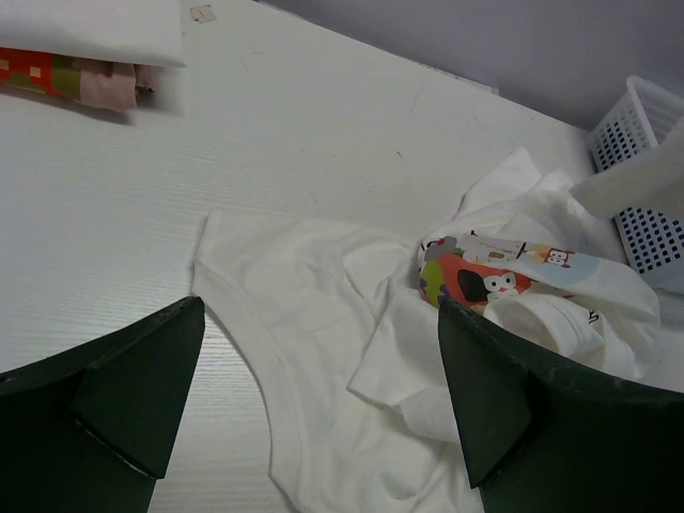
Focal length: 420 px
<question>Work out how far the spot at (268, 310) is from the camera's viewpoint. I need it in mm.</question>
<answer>349 mm</answer>
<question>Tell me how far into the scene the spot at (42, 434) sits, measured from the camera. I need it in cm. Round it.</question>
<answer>7 cm</answer>
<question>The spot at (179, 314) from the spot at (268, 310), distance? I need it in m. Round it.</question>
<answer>0.22 m</answer>
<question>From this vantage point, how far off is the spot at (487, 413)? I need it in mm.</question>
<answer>100 mm</answer>
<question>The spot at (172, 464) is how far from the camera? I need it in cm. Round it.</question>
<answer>29 cm</answer>
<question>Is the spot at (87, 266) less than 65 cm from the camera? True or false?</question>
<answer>True</answer>
